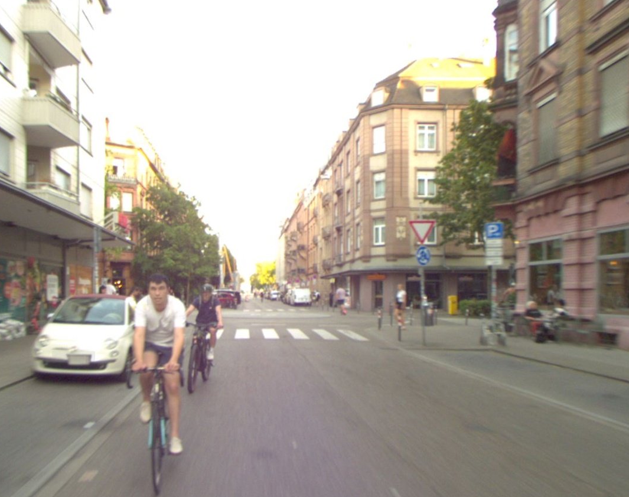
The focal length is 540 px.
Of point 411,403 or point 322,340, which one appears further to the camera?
point 322,340

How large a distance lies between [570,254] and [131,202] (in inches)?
1691

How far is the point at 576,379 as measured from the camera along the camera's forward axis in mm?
10845

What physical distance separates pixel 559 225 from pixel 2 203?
1518 cm

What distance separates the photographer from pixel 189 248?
4673cm

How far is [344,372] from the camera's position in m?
11.2

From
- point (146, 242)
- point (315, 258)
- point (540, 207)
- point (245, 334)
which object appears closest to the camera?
point (540, 207)

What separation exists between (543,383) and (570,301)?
653 cm

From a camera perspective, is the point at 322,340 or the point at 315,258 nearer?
the point at 322,340

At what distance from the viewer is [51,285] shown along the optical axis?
59.7 ft

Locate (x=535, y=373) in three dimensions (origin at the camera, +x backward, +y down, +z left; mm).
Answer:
(-11623, 2651, -4508)

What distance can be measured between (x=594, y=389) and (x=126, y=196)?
47.5 metres

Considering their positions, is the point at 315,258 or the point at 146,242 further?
the point at 315,258

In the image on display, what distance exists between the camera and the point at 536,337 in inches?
653

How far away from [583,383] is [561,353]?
4.18 metres

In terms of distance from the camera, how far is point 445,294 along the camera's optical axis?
136 ft

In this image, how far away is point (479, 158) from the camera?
29141 millimetres

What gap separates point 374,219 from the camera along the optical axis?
42585 millimetres

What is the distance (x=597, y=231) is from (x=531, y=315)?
123 inches

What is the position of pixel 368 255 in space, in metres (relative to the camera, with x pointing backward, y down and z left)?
(-42.45, 0.66, -3.86)

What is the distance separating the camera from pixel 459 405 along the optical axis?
8096mm

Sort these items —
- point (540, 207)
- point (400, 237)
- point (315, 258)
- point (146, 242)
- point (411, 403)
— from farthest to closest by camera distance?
point (315, 258) > point (146, 242) > point (400, 237) > point (540, 207) > point (411, 403)

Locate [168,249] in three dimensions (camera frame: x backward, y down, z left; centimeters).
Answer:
(-4485, 17, 1269)
